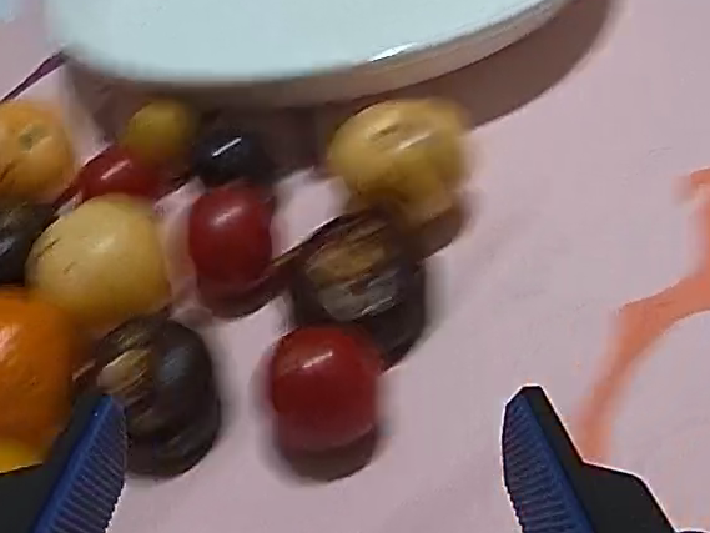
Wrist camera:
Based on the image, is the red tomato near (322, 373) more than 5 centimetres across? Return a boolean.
False
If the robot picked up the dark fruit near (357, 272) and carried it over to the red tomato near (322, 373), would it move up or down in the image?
Down.
